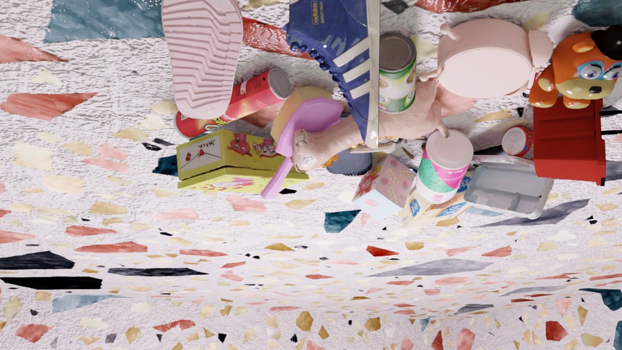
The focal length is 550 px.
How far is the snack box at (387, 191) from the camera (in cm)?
114.2
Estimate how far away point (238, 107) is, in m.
0.85
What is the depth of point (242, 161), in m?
0.96
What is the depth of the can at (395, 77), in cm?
79.4
